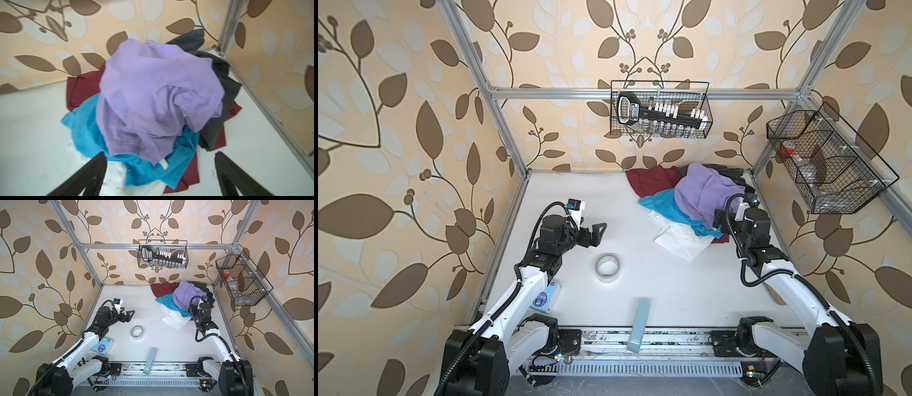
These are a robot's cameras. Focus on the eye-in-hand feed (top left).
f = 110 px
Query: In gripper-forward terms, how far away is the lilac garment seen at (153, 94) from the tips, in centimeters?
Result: 9.6 centimeters
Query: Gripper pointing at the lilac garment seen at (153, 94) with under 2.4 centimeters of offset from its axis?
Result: yes
